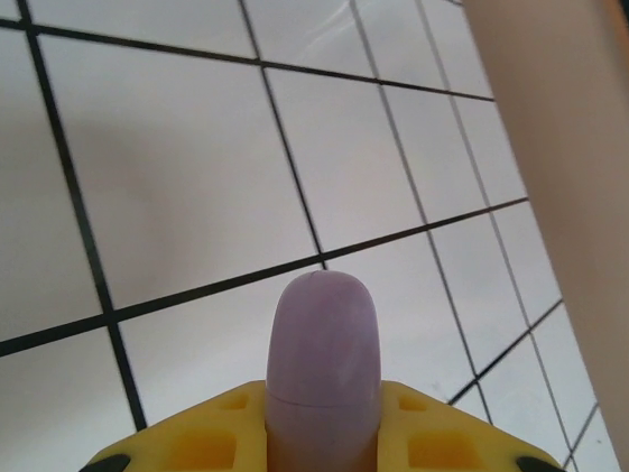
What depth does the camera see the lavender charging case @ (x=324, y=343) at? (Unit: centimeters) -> 7.2 centimeters
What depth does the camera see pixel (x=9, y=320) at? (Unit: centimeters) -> 12.2 centimeters
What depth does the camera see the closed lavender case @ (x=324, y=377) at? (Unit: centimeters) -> 7.0 centimeters
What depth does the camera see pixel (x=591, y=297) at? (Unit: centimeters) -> 45.9 centimeters
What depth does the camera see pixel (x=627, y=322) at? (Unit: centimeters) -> 44.1 centimeters
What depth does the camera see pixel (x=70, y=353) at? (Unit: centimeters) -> 13.0 centimeters
